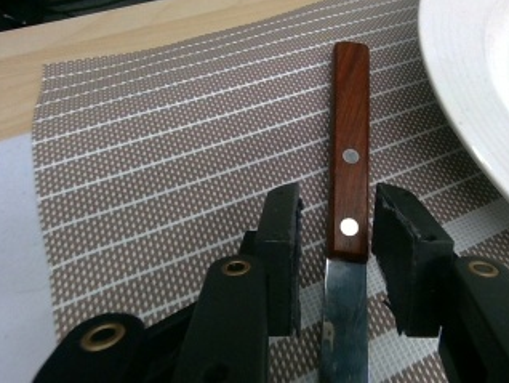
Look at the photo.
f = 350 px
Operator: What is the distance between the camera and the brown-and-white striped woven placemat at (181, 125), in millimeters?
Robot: 137 mm
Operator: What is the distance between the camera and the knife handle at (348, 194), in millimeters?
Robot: 100 mm
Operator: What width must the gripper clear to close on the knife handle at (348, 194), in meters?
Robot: 0.011 m
